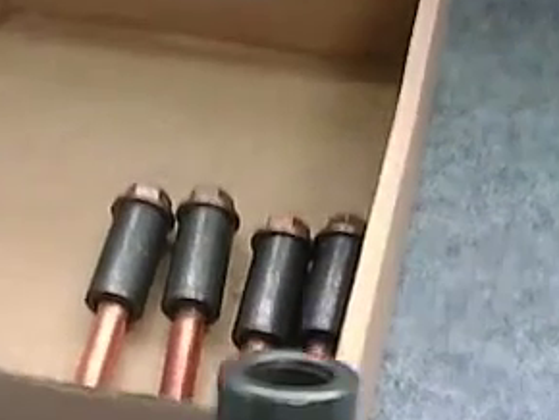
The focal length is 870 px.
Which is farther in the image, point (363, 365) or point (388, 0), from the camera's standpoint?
point (388, 0)

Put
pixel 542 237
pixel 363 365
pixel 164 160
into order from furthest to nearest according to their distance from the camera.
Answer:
1. pixel 164 160
2. pixel 542 237
3. pixel 363 365

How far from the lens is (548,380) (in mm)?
252

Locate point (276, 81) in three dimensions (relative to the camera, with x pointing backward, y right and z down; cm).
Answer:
(-34.1, -0.1, -4.9)

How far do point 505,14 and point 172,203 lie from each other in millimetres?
161

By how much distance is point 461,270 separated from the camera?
0.280 m

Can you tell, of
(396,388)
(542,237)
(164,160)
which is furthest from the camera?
(164,160)

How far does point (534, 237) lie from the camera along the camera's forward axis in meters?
0.286

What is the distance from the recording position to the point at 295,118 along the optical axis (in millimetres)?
328

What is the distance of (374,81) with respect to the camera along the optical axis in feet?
1.109

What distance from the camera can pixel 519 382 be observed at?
25.2 cm

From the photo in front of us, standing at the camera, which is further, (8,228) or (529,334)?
(8,228)

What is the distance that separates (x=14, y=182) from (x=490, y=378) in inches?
6.92

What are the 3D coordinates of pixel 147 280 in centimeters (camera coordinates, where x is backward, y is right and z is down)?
(-27.4, -4.1, 2.2)

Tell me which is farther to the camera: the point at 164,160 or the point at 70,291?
the point at 164,160

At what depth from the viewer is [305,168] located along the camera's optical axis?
1.018ft

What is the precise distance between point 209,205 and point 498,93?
4.89 inches

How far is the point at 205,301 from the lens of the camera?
260mm

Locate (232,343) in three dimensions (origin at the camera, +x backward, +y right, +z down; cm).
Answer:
(-26.5, -1.4, 4.1)

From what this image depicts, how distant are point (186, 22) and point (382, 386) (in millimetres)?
176

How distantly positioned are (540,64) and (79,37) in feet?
0.599

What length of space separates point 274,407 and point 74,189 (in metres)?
0.217

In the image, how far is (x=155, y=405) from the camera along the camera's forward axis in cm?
19.2
